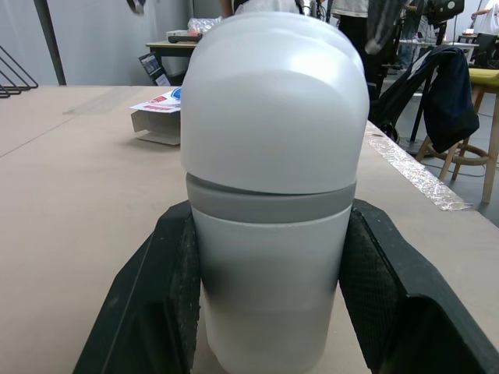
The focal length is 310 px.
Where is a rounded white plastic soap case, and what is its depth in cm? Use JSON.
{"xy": [274, 139], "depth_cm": 6.2}
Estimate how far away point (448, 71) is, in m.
0.95
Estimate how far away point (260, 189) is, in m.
0.07
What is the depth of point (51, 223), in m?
0.19
